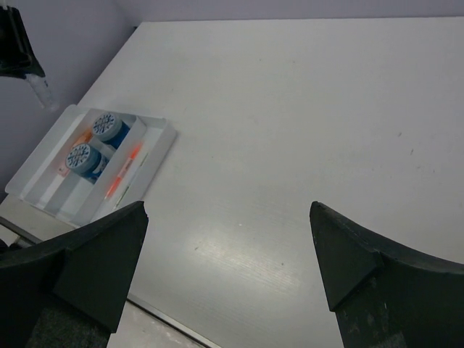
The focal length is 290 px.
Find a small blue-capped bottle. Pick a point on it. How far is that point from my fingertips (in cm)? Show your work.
Where the fingertips would meet: pixel (227, 208), depth: about 14.9 cm
Small blue-capped bottle: pixel (85, 161), depth: about 55.7 cm
Ahead = object depth - fingertip depth = 55.7 - 14.9 = 40.8 cm
Right of the fingertips: about -29.5 cm
Down from the fingertips: about -4.0 cm
Straight-line distance = sqrt(ahead^2 + right^2 + down^2) = sqrt(40.8^2 + (-29.5)^2 + (-4.0)^2) = 50.5 cm
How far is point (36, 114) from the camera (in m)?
0.755
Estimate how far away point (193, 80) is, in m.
0.691
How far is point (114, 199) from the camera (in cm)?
57.8
